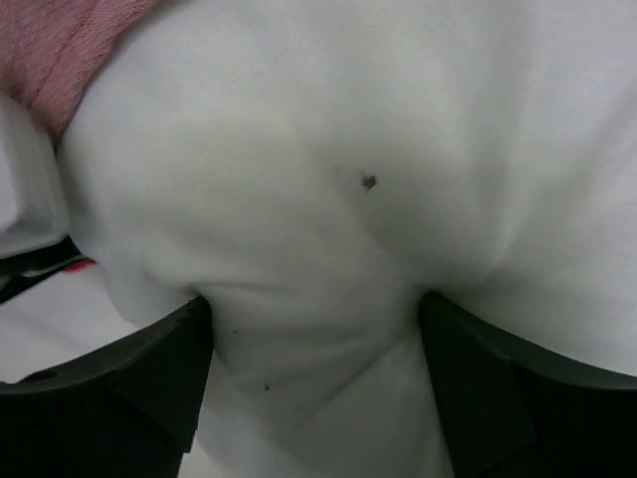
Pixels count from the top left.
* **fingers to the pillow @ (311, 164) forward along the tool axis (cm):** 1.4
